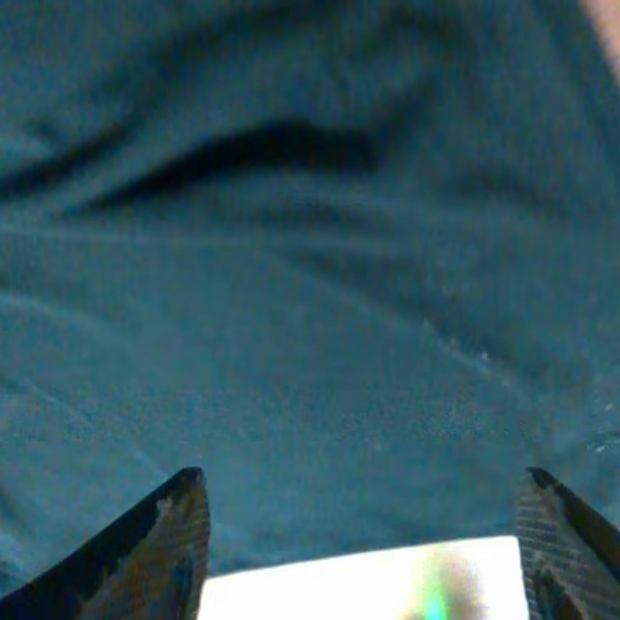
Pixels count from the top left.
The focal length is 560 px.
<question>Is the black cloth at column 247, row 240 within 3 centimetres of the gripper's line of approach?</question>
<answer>Nope</answer>
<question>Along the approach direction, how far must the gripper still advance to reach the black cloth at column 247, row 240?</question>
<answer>13.6 centimetres or so.</answer>
